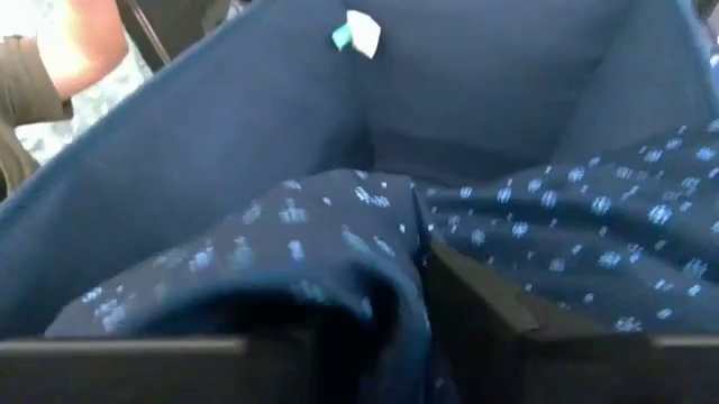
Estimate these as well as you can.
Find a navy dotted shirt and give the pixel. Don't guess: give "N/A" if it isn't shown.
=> (371,264)
